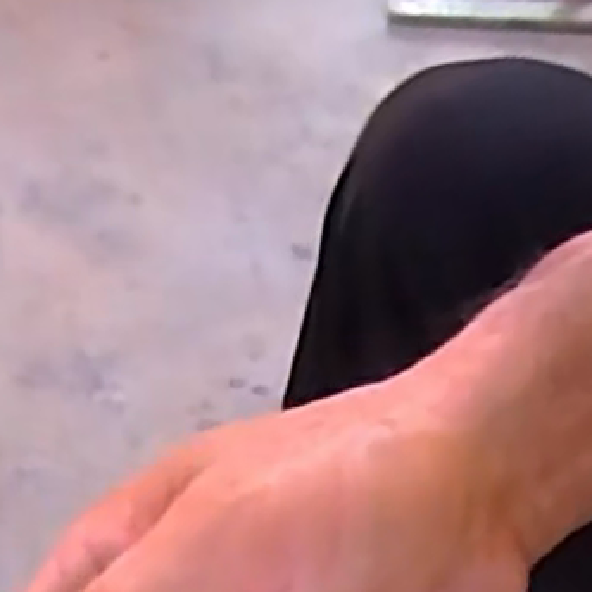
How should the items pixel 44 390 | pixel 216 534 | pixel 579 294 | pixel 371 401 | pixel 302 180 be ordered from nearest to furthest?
pixel 216 534
pixel 371 401
pixel 579 294
pixel 44 390
pixel 302 180

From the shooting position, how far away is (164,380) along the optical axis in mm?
910

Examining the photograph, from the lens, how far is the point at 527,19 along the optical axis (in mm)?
1166

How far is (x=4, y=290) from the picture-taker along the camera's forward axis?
0.960 meters

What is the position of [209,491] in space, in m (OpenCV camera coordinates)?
(-0.017, 0.038, 0.222)

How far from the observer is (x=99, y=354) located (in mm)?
924

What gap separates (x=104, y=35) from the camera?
44.69 inches

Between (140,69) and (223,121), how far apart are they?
0.340 feet

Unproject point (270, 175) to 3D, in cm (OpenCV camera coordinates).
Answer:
(-2.4, -11.1, 104.7)

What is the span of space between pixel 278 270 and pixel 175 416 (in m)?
0.171

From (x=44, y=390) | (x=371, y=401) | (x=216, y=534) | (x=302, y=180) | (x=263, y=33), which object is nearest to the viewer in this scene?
(x=216, y=534)

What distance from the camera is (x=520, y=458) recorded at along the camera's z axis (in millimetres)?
256

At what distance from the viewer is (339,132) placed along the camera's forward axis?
3.515 ft

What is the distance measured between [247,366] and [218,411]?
45mm

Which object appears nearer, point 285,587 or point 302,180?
point 285,587

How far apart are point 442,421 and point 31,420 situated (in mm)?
693

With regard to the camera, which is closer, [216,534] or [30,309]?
[216,534]

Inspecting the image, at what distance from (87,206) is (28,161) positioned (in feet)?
0.247

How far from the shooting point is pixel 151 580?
0.210 meters

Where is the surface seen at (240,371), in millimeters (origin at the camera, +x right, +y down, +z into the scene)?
(-45, 62, 923)

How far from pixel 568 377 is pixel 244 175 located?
801 mm

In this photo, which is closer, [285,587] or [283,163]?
[285,587]

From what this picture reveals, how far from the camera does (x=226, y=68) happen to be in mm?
1156
